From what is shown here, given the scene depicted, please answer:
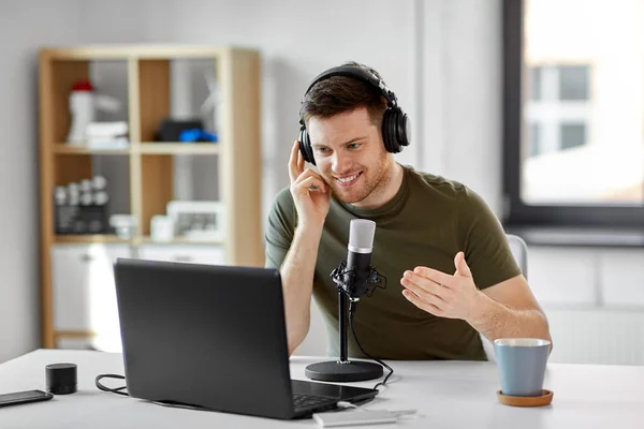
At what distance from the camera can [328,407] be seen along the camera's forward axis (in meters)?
1.58

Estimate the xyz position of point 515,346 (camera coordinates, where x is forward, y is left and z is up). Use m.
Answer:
(1.56, -0.32, -0.22)

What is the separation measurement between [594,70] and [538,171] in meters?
0.48

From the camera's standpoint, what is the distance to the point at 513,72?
156 inches

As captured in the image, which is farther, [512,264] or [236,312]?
[512,264]

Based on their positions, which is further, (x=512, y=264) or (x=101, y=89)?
(x=101, y=89)

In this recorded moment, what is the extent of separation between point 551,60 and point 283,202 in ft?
6.84

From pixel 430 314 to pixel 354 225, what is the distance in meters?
0.48

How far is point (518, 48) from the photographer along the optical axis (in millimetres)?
3945

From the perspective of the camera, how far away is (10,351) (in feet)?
13.1

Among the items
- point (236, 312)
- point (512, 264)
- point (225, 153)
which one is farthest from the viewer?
point (225, 153)

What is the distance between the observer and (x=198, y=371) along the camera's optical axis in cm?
158

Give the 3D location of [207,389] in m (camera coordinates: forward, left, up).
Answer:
(1.58, 0.19, -0.30)

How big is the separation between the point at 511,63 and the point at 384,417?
273 cm

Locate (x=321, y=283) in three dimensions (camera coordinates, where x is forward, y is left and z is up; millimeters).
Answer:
(2205, 1, -165)

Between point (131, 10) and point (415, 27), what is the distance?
1320 mm

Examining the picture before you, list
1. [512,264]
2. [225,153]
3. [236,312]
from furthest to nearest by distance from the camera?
1. [225,153]
2. [512,264]
3. [236,312]

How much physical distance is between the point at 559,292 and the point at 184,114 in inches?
70.8

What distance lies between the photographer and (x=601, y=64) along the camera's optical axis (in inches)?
154

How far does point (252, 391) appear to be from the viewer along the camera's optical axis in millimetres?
1524

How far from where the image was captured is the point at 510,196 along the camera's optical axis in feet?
13.2

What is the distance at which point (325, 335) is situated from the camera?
407 centimetres
